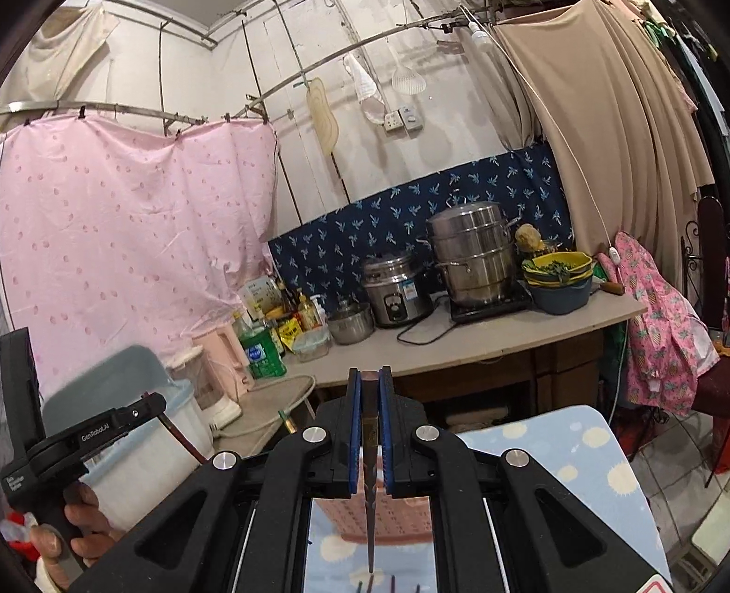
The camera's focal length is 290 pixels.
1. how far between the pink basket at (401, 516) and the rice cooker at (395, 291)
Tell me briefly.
Somewhere around 82.2 centimeters.
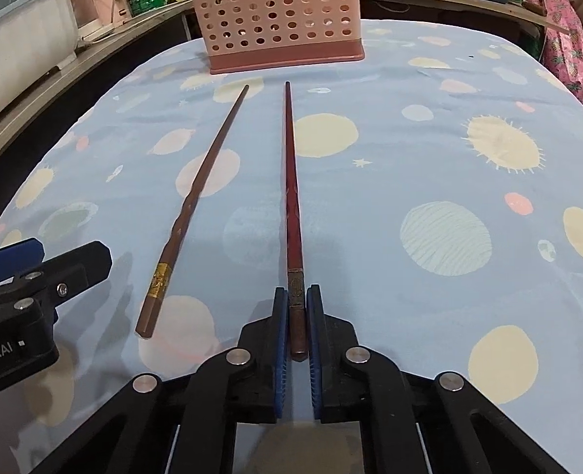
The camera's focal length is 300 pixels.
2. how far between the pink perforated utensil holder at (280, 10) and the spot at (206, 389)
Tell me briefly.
Somewhere around 32.7 centimeters.
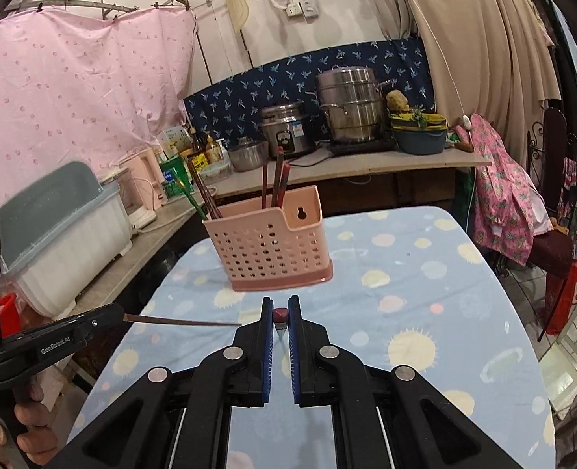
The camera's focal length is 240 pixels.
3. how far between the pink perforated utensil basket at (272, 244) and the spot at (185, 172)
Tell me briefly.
Somewhere around 79.5 centimeters.
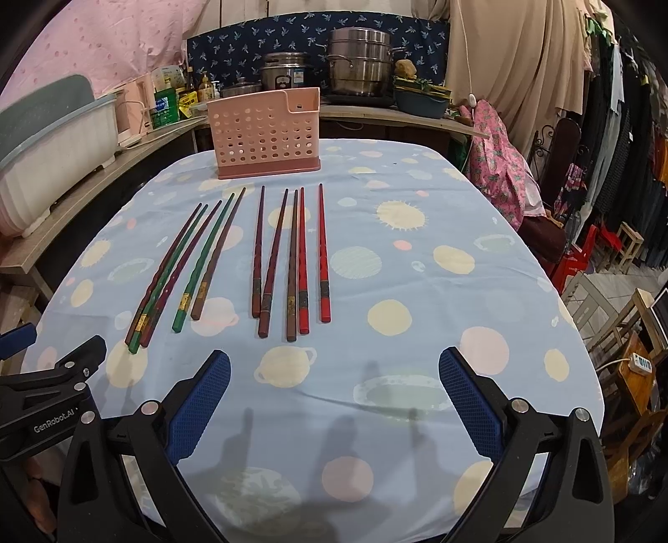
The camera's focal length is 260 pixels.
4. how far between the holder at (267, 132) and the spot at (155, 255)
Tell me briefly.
Somewhere around 25.3 centimeters.
